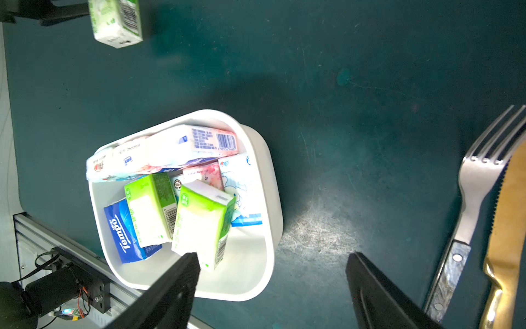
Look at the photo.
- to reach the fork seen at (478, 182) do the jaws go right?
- Yes.
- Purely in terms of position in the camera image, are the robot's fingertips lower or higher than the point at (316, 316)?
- Higher.
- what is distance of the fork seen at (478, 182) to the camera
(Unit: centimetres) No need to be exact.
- 15 cm.
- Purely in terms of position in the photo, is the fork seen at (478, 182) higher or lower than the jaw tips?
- Higher.
